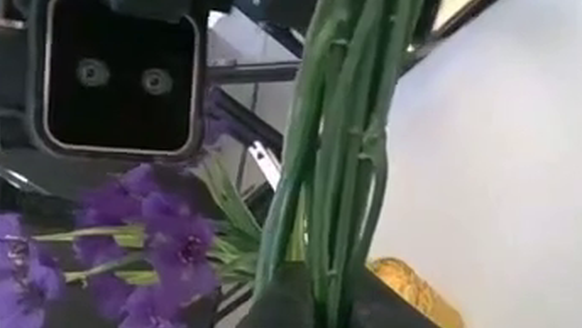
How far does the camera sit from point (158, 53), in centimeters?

16.1 cm

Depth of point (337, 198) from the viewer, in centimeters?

8.8 cm

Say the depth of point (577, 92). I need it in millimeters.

479 mm

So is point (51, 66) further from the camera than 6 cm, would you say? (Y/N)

Y

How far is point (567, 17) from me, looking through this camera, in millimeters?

543 mm

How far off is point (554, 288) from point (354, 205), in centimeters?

35.8 cm

